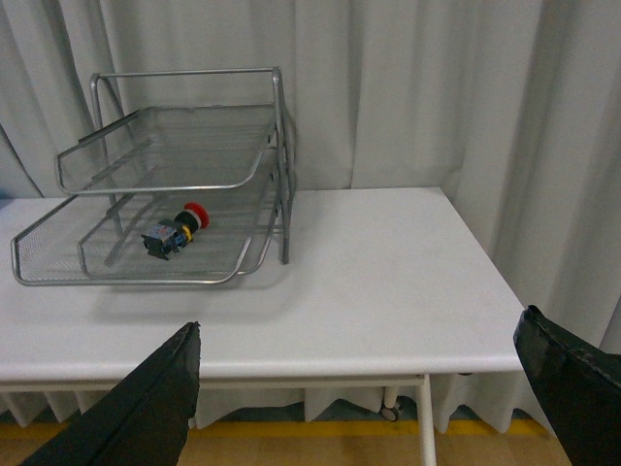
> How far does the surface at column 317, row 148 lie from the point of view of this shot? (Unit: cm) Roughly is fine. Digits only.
76
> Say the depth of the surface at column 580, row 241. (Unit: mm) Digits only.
812
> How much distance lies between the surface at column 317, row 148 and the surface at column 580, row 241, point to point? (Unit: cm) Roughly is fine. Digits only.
59
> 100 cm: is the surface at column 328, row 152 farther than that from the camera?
Nope
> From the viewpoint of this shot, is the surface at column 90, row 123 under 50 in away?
Yep
